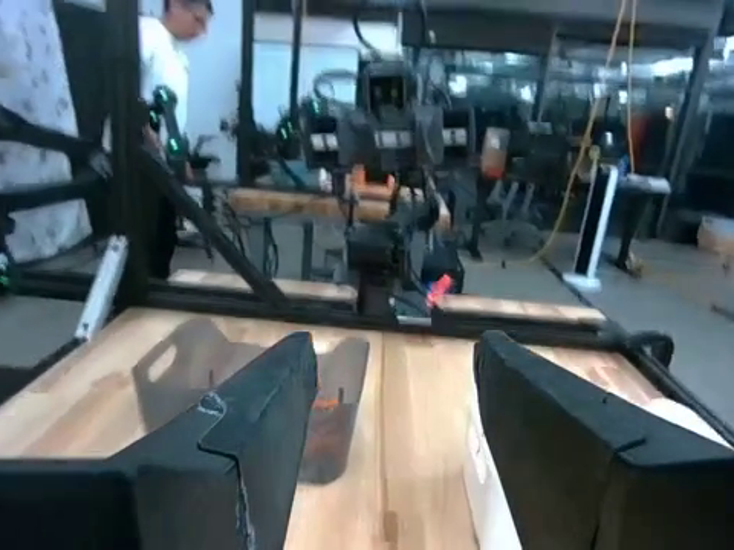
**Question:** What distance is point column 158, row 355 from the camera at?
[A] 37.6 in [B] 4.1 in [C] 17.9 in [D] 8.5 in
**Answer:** [C]

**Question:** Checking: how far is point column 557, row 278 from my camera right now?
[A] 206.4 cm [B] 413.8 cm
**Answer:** [B]

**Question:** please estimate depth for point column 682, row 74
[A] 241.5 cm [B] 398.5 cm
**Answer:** [B]

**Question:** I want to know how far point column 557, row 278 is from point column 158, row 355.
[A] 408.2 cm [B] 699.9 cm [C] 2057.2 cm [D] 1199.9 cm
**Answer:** [A]

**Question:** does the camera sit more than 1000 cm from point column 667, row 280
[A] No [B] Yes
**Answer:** [A]

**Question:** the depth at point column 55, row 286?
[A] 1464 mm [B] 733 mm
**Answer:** [B]

